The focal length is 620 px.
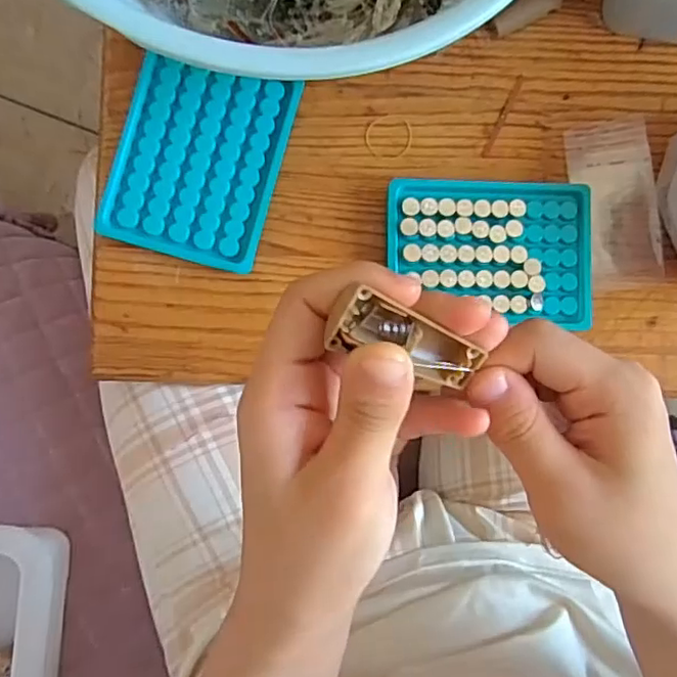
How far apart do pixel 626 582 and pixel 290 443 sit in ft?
0.397

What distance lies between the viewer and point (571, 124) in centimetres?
40.4

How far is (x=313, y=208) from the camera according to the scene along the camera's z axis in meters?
0.411

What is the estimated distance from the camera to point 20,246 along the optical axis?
0.539 m

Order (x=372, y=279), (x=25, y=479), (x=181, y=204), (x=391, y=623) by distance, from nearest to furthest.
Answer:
1. (x=372, y=279)
2. (x=391, y=623)
3. (x=181, y=204)
4. (x=25, y=479)

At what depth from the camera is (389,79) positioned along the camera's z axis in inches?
16.04

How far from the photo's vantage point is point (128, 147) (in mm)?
398

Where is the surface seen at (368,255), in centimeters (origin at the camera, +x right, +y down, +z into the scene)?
(2.2, -5.5, 40.7)

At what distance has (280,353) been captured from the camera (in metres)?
0.186

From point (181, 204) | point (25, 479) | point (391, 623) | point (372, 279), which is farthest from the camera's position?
point (25, 479)

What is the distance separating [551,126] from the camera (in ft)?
1.330

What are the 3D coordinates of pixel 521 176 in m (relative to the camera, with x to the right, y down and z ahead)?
(0.125, -0.110, 0.406)

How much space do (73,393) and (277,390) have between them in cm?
37.1

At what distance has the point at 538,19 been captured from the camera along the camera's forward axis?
0.400 m

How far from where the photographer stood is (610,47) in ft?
1.321

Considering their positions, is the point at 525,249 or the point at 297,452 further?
the point at 525,249

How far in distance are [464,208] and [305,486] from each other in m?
0.257

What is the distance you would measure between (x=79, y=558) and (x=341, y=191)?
1.095 feet

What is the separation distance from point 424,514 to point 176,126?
1.017 ft

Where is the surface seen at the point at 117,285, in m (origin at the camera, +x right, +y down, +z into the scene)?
(-0.135, -0.034, 0.410)

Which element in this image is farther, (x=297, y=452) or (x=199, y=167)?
(x=199, y=167)

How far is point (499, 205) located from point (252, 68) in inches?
6.75

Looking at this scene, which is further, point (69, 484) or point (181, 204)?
point (69, 484)
